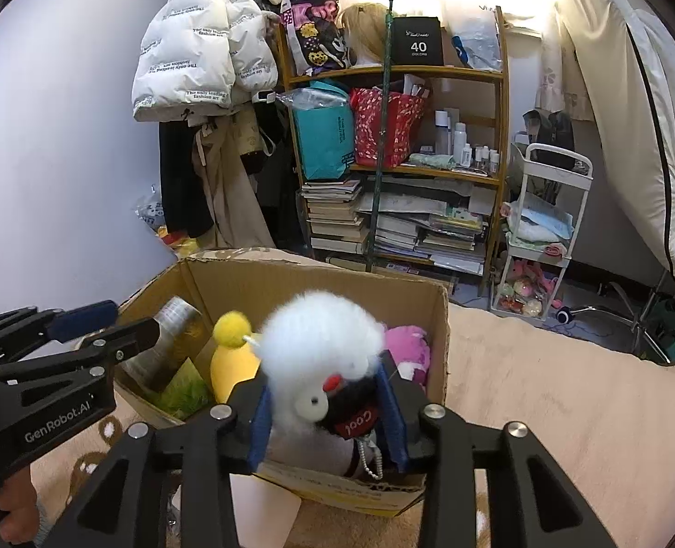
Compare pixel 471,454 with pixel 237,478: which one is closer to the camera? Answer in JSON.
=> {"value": "pixel 471,454"}
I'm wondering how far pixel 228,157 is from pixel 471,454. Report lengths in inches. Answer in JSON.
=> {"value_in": 41.6}
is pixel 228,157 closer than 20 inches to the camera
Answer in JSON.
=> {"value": false}
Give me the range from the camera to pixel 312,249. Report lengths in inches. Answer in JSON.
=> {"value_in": 45.1}
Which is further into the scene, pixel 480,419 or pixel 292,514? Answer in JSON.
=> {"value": "pixel 480,419"}
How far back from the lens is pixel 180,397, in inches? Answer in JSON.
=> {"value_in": 7.4}
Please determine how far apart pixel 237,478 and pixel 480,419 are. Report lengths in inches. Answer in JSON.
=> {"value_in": 8.1}
